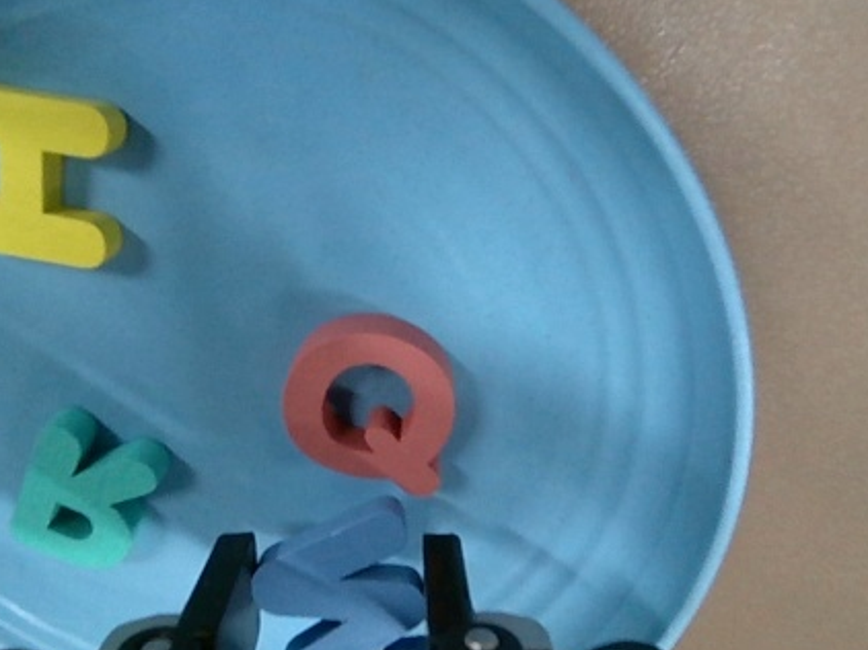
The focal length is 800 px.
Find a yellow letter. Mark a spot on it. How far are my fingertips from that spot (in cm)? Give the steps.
Where the fingertips would meet: at (339, 572), depth ≈ 16.4 cm
Yellow letter: at (38, 126), depth ≈ 13.3 cm
Ahead = object depth - fingertip depth = 13.3 - 16.4 = -3.1 cm
Right of the fingertips ≈ -4.9 cm
Down from the fingertips ≈ -8.6 cm
Distance = √(ahead² + right² + down²) = √((-3.1)² + (-4.9)² + (-8.6)²) = 10.4 cm
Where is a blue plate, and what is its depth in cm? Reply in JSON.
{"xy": [379, 124], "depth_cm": 13.7}
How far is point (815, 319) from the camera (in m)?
0.15
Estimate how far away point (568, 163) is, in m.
0.13
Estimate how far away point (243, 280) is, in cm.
15.0
